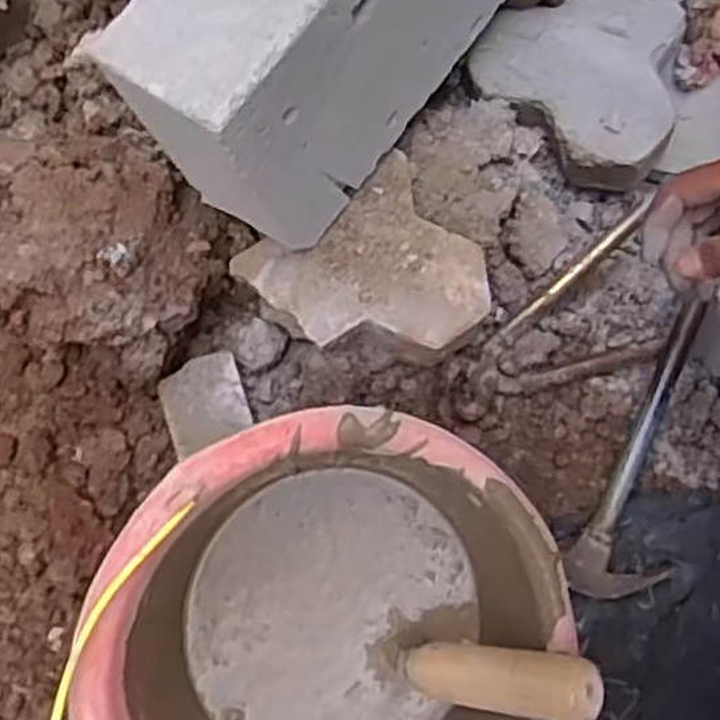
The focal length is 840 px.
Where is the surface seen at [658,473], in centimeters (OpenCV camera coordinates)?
(24.9, 9.3, 70.4)

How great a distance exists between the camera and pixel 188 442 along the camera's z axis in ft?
2.23

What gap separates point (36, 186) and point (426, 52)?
0.30 m

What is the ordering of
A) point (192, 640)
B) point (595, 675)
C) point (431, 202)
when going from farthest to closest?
point (431, 202) > point (192, 640) > point (595, 675)

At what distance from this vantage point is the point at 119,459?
70.2 centimetres

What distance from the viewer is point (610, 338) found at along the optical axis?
2.313 ft

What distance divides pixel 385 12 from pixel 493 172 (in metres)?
0.22

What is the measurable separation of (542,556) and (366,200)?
0.30 metres

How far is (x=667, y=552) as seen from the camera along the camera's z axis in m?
0.68

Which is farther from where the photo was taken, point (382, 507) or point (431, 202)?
point (431, 202)

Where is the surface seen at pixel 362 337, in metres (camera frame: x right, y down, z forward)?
(0.003, -0.020, 0.697)

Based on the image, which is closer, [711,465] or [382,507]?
[382,507]

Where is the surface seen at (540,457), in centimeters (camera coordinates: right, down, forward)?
(15.2, 8.0, 70.9)

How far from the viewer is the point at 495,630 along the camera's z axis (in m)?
0.63

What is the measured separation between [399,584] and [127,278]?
297mm

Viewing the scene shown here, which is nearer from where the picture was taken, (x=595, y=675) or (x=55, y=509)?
(x=595, y=675)

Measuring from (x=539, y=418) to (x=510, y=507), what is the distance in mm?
193

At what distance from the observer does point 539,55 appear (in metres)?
0.72

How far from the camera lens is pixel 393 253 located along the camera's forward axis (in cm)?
64.4

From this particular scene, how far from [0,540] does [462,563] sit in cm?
38.6

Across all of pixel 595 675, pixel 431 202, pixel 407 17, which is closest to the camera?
pixel 595 675

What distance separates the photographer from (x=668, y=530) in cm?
68.6

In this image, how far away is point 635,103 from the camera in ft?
2.33
